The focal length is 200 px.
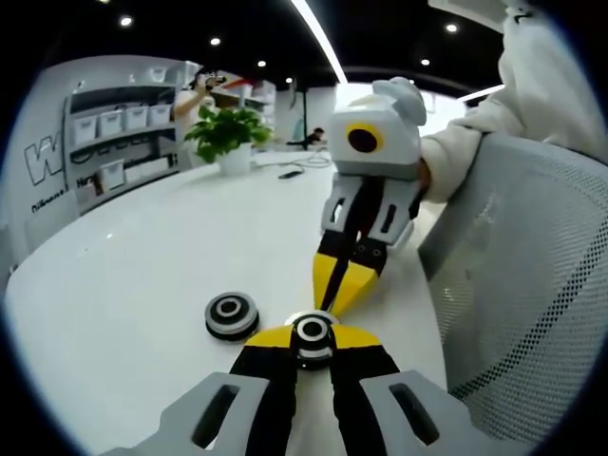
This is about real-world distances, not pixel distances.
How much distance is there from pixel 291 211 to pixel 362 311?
0.25 meters

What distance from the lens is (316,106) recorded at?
4.62 meters

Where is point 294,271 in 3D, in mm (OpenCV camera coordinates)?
(-16, 41, 213)

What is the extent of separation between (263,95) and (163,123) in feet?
8.94

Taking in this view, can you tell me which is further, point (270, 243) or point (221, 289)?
point (270, 243)

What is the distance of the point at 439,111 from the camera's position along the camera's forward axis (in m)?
3.81

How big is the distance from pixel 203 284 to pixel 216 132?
67.0 centimetres

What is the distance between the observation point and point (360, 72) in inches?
145.84

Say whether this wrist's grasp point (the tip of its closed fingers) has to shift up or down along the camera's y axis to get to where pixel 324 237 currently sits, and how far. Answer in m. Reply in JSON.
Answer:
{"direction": "up", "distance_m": 0.055}

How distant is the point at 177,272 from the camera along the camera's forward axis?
20.1cm

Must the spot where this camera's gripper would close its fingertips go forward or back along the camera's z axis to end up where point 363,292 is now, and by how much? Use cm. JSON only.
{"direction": "forward", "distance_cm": 2.1}

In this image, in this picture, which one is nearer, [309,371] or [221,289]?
[309,371]

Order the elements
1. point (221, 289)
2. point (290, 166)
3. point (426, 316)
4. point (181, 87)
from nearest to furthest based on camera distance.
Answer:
point (426, 316) → point (221, 289) → point (290, 166) → point (181, 87)

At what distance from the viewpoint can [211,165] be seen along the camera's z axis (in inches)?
44.55

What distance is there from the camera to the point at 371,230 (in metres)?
0.15

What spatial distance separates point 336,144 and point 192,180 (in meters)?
0.79

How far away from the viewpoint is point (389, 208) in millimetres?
151

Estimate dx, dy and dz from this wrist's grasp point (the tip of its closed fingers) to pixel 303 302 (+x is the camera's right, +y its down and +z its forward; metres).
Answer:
(-0.009, 0.004, 0.056)

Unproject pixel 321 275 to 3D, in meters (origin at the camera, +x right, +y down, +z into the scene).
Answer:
(0.009, 0.033, 0.152)

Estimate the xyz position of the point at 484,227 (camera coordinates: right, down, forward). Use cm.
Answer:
(19.5, -0.6, 16.4)

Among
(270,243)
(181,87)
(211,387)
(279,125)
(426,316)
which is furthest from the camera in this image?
(279,125)

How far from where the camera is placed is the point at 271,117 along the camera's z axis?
406.7 cm

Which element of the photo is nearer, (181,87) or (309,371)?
(309,371)

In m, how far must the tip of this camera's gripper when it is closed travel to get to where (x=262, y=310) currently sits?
0.07

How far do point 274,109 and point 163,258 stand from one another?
4969 millimetres

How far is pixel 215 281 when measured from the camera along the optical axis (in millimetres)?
192

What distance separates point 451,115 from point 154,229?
611.7 centimetres
